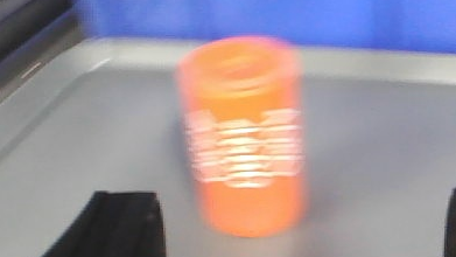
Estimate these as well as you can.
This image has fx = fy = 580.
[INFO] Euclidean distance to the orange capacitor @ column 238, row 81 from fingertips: 114 millimeters
